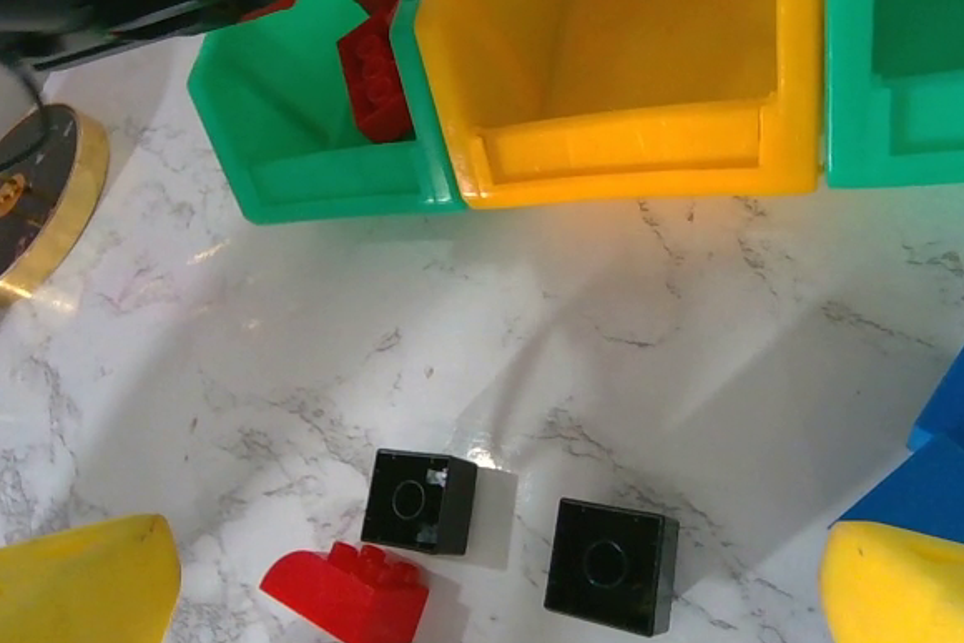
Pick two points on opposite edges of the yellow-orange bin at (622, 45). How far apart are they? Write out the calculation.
Physical size ≈ 12.1 cm
Edge pixels: (422, 52), (821, 52)
Size in pixels = 821 - 422 = 399 px
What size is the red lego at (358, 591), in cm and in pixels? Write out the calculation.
Physical size ≈ 4.8 cm
Edge pixels: (298, 552), (415, 629)
Size in pixels = √((415 - 298)² + (629 - 552)²) = 140 px
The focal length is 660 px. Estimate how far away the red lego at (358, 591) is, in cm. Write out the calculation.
Depth = focal length · physical size / size in pixels = 660 · 4.8 / 140 = 22.6 cm
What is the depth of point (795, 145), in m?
0.183
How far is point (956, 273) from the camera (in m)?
0.188
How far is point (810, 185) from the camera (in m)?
0.188
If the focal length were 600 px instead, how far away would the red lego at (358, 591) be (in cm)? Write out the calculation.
Depth = focal length · physical size / size in pixels = 600 · 4.8 / 140 = 20.6 cm
